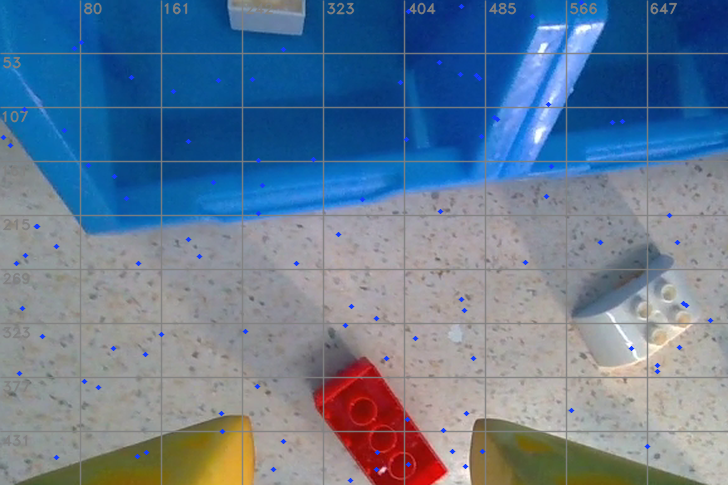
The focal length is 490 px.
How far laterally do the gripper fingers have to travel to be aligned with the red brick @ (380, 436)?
Right 0.3 inches.
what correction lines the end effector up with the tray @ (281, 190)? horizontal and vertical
Left 1.2 inches, up 0.6 inches.
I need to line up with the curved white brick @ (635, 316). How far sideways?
Right 5.3 inches.
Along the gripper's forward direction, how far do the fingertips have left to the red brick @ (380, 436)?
~3.7 inches.
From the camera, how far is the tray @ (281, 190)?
~7.0 inches.
